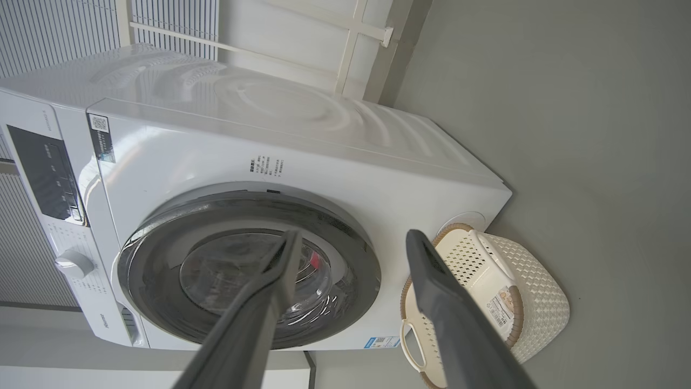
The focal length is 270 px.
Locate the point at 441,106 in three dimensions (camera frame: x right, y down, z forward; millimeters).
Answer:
(315, -365, 864)

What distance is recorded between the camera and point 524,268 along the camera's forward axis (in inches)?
16.80

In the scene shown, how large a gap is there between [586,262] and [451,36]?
80.2 cm

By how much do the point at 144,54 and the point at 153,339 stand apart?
0.692 metres

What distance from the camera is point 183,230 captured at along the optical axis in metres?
0.422

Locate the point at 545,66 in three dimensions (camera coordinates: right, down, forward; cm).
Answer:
(40.4, -30.5, 51.5)

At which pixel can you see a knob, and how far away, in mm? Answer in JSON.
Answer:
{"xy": [73, 265], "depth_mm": 469}

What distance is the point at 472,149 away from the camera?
27.33 inches

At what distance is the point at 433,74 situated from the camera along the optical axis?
3.080ft

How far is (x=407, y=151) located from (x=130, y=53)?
66.2 centimetres

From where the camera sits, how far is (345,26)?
115.6 cm

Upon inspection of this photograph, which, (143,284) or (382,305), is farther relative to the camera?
(382,305)

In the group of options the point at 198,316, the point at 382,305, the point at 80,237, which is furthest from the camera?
the point at 382,305

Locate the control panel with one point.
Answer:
[43,173]

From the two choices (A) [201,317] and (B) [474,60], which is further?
(B) [474,60]

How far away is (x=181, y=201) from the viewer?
1.353 feet

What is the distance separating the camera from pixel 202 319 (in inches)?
23.85

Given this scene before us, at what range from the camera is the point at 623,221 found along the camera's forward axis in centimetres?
37.0

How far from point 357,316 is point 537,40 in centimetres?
73.5
